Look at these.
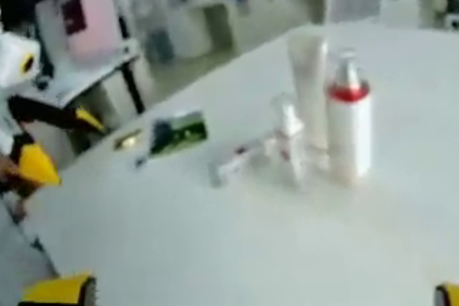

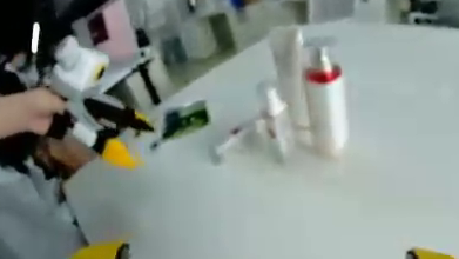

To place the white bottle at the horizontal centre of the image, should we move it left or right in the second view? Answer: left
